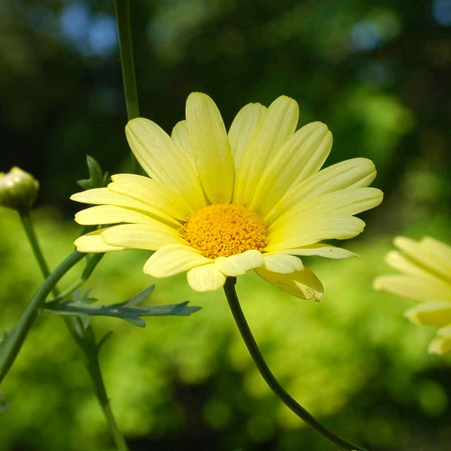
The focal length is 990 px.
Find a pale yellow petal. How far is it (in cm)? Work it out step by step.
Location: (330, 205)
Edges: (269, 225), (381, 193)
Size in pixels = √((381 − 269)² + (225 − 193)²) = 116 px
True size ≈ 2.1 cm
Distance = focal length × true size / size in pixels = 990 × 2.1 / 116 = 17.9 cm
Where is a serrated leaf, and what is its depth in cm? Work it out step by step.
Location: (120, 311)
Edges: (43, 310), (198, 310)
Size in pixels = 198 − 43 = 155 px
True size ≈ 2.9 cm
Distance = focal length × true size / size in pixels = 990 × 2.9 / 155 = 18.5 cm
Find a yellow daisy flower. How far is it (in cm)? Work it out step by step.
Location: (231, 198)
Edges: (73, 198), (379, 191)
Size in pixels = √((379 − 73)² + (198 − 191)²) = 306 px
True size ≈ 5.7 cm
Distance = focal length × true size / size in pixels = 990 × 5.7 / 306 = 18.4 cm
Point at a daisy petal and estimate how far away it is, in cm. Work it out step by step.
Location: (210, 147)
Edges: (197, 92), (223, 202)
Size in pixels = √((223 − 197)² + (202 − 92)²) = 113 px
True size ≈ 2.1 cm
Distance = focal length × true size / size in pixels = 990 × 2.1 / 113 = 18.4 cm
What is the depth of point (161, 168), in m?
0.185
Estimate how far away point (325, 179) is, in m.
0.179
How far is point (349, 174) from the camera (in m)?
0.177
